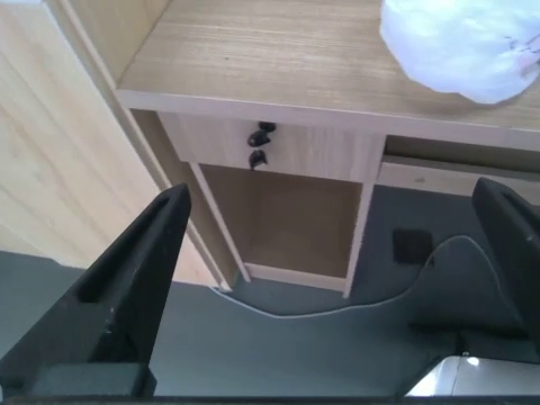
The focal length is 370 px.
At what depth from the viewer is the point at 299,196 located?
1.02 meters

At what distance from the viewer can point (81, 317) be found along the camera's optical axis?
7.8 cm

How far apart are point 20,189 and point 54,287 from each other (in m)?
0.55

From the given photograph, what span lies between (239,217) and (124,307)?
0.76 meters

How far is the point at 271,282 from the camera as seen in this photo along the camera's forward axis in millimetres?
1029

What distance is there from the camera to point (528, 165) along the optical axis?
1.418 ft

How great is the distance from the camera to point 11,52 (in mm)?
412

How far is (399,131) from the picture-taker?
395 mm

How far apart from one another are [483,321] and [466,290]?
0.273 feet

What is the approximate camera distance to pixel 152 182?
0.58 metres

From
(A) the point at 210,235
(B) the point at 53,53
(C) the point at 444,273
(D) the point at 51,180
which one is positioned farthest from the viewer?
(C) the point at 444,273

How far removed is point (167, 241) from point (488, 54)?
35.8 cm

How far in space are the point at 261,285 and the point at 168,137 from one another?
0.58 meters

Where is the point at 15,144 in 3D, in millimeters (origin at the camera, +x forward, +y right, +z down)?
(567, -366, -83)

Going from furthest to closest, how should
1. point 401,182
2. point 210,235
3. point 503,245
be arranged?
point 210,235 → point 401,182 → point 503,245

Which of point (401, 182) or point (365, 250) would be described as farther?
point (365, 250)

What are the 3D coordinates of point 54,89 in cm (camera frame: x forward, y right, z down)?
(44.7, -24.5, -12.8)

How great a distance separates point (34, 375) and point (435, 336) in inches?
39.35

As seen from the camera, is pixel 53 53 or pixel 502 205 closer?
pixel 502 205

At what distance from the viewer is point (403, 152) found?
18.37 inches

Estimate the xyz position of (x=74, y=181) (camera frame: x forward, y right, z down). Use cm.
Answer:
(62.7, -31.3, -3.3)

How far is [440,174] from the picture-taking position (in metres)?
0.47

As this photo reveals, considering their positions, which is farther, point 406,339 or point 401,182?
point 406,339
